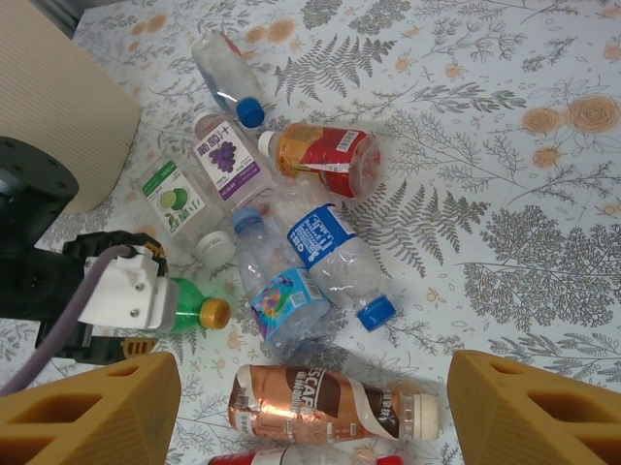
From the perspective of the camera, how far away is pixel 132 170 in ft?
1.782

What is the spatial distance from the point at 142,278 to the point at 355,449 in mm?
224

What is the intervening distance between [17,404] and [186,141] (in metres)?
0.494

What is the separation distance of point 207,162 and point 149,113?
207 mm

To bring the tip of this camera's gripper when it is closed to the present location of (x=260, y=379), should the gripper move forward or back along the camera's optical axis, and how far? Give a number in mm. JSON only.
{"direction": "forward", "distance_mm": 216}

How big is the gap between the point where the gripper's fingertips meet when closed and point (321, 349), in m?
0.268

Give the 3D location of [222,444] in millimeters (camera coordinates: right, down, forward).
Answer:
(-85, 204, 363)

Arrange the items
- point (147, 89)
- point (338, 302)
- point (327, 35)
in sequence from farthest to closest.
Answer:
point (147, 89)
point (327, 35)
point (338, 302)

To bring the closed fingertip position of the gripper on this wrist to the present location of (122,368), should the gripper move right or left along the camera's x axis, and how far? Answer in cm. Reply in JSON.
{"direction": "left", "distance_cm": 4.1}

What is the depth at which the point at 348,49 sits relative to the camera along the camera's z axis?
467mm

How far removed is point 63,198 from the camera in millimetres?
249

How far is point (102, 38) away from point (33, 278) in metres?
0.602

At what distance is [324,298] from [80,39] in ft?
2.424

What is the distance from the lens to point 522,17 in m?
0.394

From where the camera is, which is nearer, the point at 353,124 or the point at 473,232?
the point at 473,232

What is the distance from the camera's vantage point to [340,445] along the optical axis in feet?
1.039

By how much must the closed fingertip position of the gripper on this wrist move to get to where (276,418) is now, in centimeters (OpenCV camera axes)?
(-2.8, 11.1, 20.2)

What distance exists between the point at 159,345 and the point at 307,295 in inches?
8.28

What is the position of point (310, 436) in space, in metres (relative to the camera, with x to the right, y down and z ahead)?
(-0.001, 0.157, 0.292)

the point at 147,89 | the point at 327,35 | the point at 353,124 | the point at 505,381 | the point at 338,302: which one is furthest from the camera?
the point at 147,89

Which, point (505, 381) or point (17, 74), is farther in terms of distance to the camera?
point (17, 74)

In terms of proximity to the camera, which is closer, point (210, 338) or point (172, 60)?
point (210, 338)

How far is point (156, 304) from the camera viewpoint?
0.295 metres

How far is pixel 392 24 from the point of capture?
0.455 metres

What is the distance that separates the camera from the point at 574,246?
309mm

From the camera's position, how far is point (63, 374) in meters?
0.467

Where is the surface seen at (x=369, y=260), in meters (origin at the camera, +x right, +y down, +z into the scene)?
(0.049, 0.024, 0.328)
